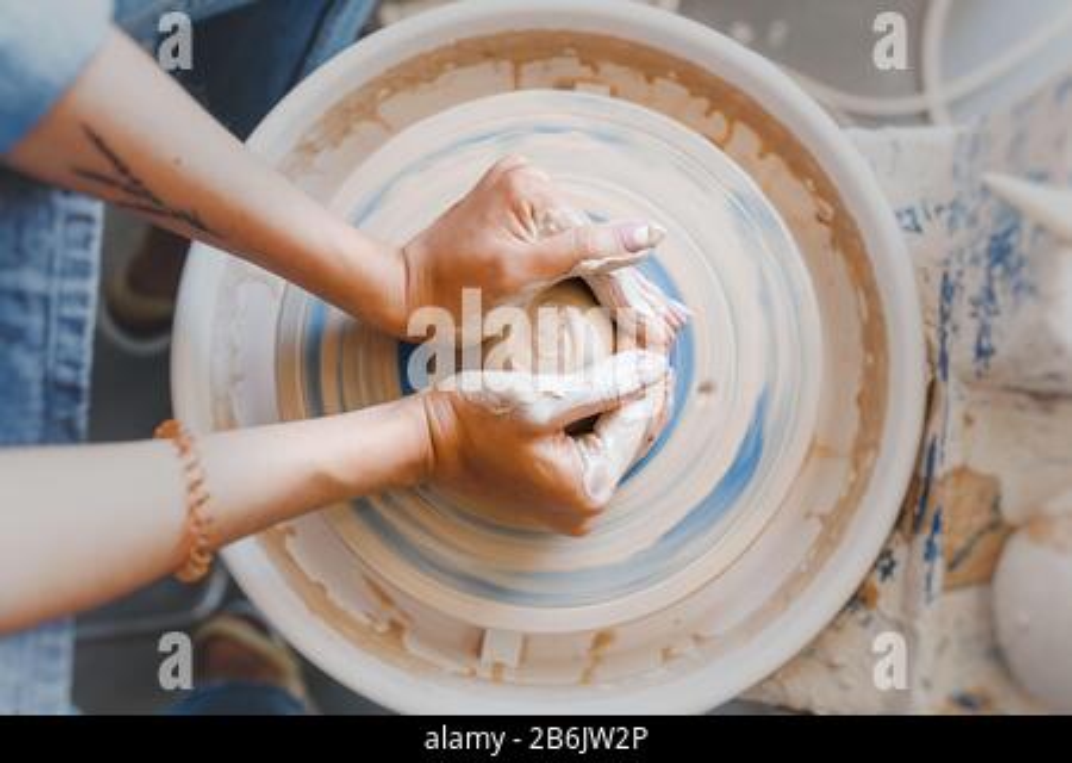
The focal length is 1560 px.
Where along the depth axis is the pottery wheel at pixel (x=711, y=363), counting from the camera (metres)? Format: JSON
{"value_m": 0.820}
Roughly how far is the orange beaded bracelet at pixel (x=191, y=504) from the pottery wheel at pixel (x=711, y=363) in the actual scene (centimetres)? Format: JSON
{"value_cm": 28.2}
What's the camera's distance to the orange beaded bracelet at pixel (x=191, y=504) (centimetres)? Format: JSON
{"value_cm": 69.5}
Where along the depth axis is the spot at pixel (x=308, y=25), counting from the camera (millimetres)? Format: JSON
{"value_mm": 899}
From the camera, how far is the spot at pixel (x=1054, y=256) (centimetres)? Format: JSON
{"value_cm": 67.9}
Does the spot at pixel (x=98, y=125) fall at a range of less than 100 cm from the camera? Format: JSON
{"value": true}
